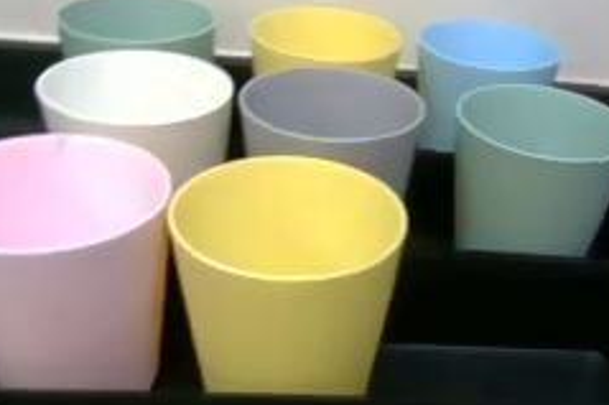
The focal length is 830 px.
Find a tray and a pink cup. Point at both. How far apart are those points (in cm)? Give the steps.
Tray: at (510, 362), depth ≈ 36.3 cm
Pink cup: at (49, 258), depth ≈ 24.1 cm
Gap across the image ≈ 15.5 cm
Depth gap = 36.3 - 24.1 = 12.2 cm
Straight-line distance = sqrt(gap across the image^2 + depth gap^2) = sqrt(15.5^2 + 12.2^2) = 19.7 cm
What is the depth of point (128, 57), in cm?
37.2
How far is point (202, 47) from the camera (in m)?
0.413
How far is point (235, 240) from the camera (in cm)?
30.6
